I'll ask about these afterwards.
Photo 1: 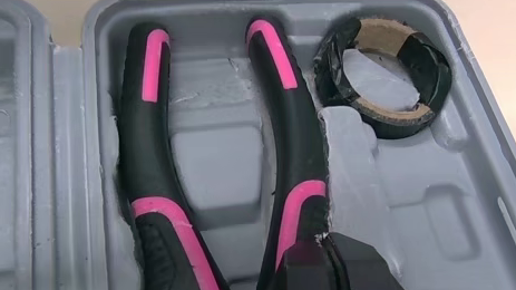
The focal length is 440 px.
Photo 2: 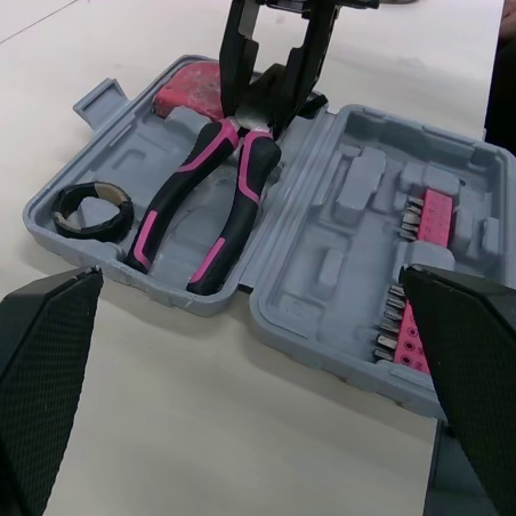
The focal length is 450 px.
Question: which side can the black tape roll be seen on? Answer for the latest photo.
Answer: left

